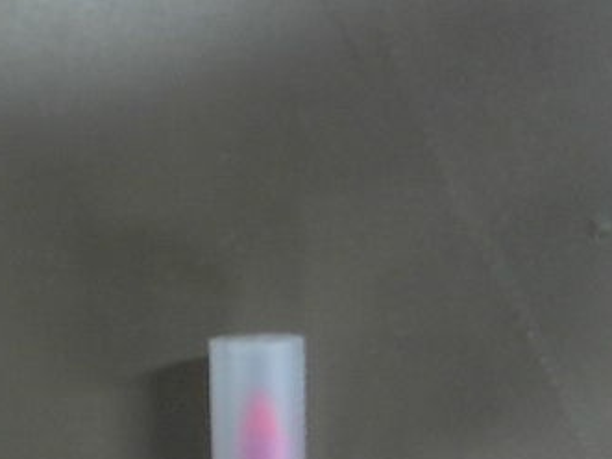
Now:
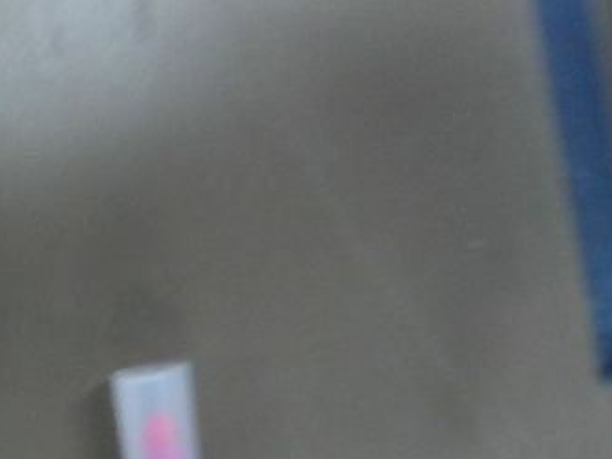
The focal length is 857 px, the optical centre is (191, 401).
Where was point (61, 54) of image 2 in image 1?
out of view
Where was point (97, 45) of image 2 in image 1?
out of view
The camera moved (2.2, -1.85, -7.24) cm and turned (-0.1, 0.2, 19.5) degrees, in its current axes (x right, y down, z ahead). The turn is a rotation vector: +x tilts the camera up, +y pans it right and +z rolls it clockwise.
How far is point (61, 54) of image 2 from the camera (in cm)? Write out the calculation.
Match in image 1: out of view, so can't triangulate
Estimated depth: about 20.2 cm
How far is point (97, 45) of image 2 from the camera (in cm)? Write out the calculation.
Match in image 1: out of view, so can't triangulate
Estimated depth: about 20.1 cm
